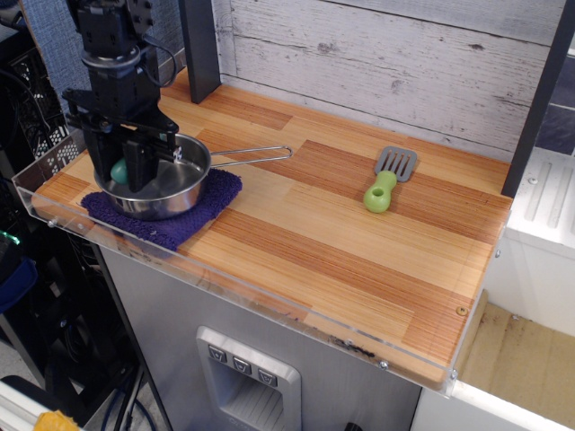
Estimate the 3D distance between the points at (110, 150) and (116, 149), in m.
0.007
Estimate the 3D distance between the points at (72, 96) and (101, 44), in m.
0.070
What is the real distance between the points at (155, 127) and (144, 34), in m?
0.065
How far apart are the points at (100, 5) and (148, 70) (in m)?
0.060
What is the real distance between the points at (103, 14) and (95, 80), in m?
0.051
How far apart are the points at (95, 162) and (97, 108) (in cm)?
5.1
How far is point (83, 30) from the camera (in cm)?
36.2
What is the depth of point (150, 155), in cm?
42.2
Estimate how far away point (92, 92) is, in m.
0.396
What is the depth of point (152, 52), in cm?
40.3
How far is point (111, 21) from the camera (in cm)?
35.6
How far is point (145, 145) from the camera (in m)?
0.411
